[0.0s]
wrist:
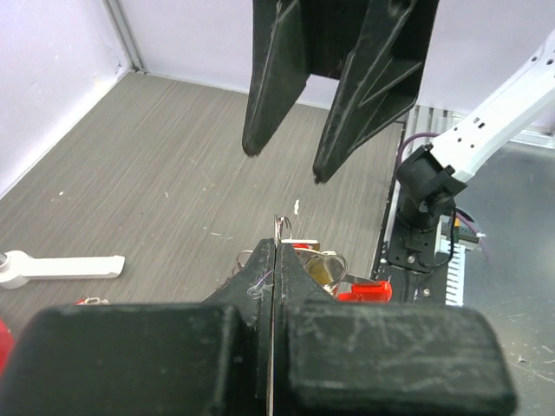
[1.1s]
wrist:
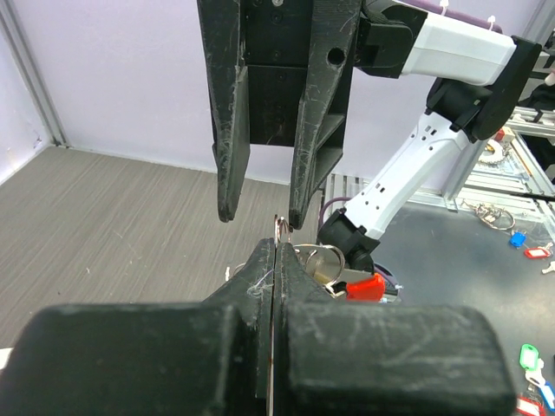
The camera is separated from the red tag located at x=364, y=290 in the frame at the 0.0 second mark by 0.17 m.
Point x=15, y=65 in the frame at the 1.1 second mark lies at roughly 0.75 m from the camera.
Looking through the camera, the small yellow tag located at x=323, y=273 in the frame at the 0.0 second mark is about 0.16 m away.
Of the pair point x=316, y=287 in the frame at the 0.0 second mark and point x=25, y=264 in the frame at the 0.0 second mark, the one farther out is point x=25, y=264 in the frame at the 0.0 second mark.
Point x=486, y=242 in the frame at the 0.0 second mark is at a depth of 0.55 m.
